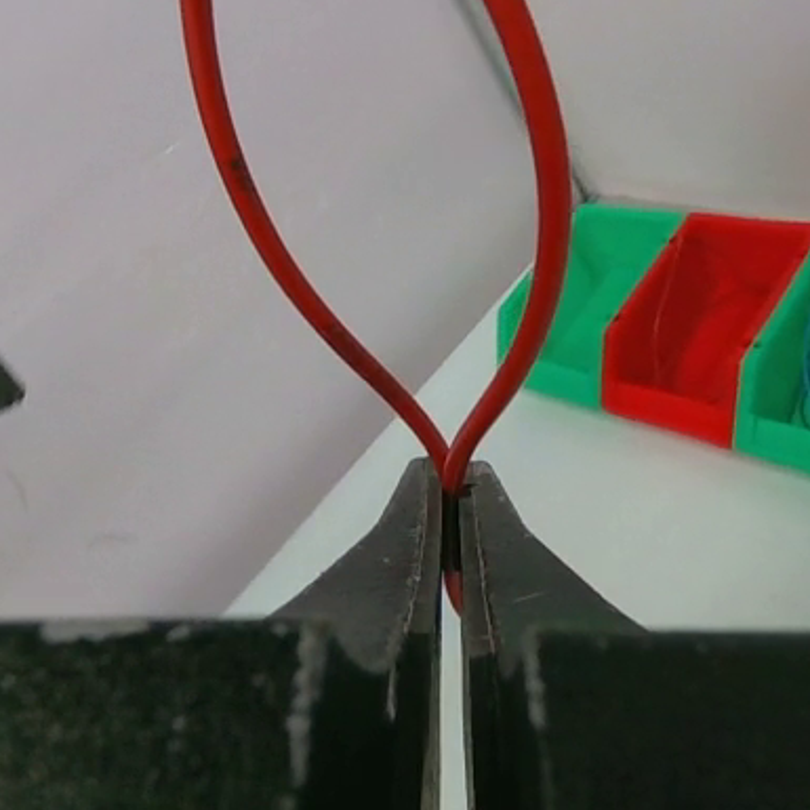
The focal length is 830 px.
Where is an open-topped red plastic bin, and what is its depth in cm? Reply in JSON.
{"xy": [676, 343], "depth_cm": 69.3}
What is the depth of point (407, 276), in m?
0.857
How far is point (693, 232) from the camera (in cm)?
68.5
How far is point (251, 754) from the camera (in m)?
0.031
